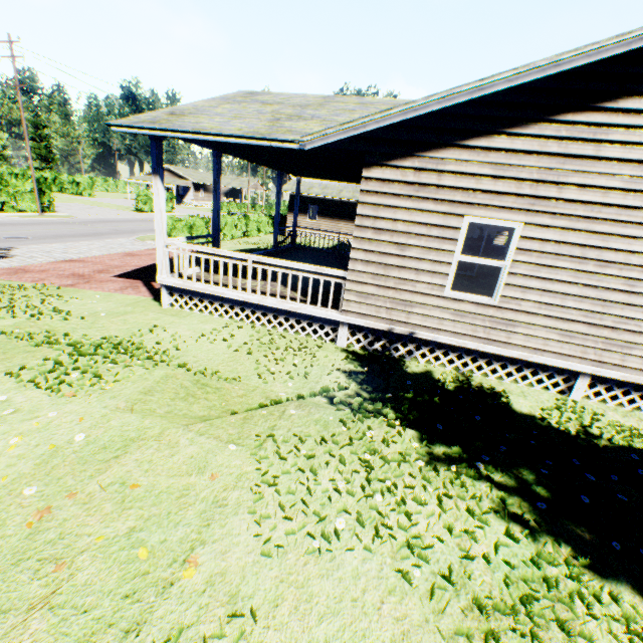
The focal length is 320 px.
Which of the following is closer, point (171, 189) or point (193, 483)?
point (193, 483)

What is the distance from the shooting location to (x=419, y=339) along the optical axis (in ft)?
23.8

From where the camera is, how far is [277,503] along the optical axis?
2.90 m

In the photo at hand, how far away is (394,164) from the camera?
6.22m

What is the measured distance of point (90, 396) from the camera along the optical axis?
4191 mm

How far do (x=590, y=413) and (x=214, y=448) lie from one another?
6942mm

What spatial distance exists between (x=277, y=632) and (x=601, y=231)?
7.30m

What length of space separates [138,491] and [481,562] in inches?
118

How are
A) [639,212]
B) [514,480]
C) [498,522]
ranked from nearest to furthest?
1. [498,522]
2. [514,480]
3. [639,212]

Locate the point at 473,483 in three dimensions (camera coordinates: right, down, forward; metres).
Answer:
(1.56, 1.66, 3.30)

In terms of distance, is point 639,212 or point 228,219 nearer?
point 639,212

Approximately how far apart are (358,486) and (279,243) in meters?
14.0

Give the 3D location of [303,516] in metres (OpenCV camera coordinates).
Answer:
(-0.15, 1.71, 2.81)

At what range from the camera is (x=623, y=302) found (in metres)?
5.92

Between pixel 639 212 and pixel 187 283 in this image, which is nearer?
pixel 639 212

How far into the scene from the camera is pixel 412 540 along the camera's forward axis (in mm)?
2717

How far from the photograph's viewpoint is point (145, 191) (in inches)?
1508

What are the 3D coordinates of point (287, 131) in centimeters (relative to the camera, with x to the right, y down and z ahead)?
(-69, -391, 660)

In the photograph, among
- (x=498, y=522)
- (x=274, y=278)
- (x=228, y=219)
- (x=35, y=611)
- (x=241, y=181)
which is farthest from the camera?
(x=241, y=181)

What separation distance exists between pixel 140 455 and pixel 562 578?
3.91m

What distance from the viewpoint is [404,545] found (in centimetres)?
263

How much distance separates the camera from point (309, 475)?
10.6 ft

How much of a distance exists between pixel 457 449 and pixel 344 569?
6.38 feet
